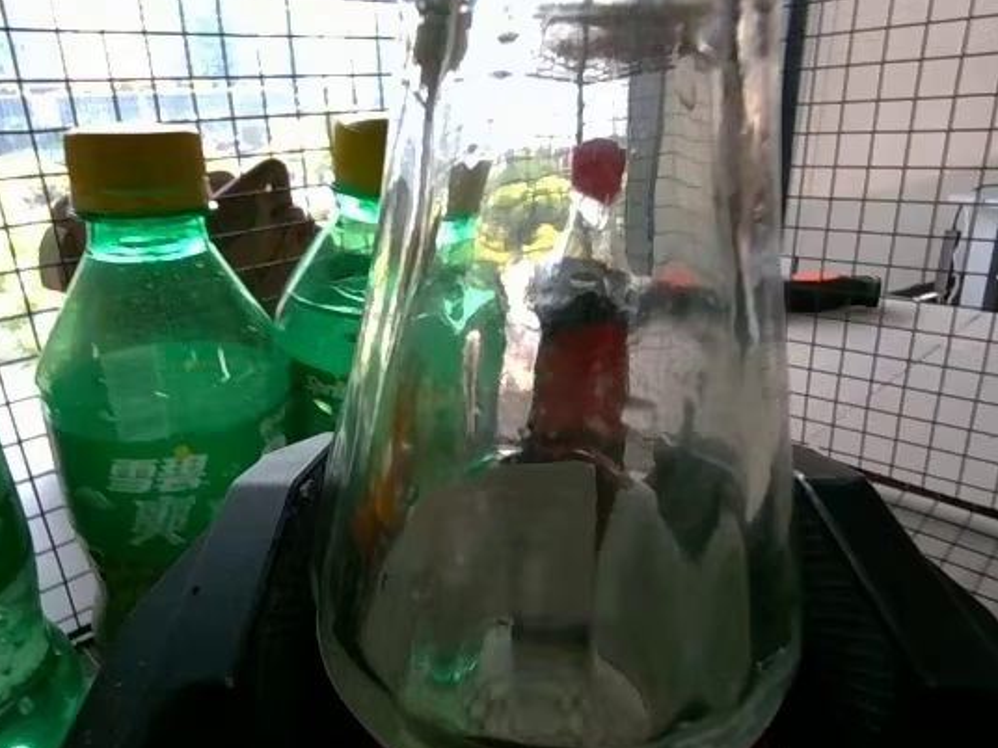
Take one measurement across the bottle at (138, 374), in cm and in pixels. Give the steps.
Actual span ≈ 5.5 cm
Opposite edges: (43, 397), (276, 342)
Span in the image = √((276 - 43)² + (397 - 342)²) = 239 px
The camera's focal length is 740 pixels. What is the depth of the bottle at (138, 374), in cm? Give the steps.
Depth = focal length · actual span / span in the image = 740 · 5.5 / 239 = 17.0 cm
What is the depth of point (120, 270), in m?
0.167
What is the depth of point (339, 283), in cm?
19.7
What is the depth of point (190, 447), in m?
0.168
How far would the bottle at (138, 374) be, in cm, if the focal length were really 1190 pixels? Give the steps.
Depth = focal length · actual span / span in the image = 1190 · 5.5 / 239 = 27.4 cm
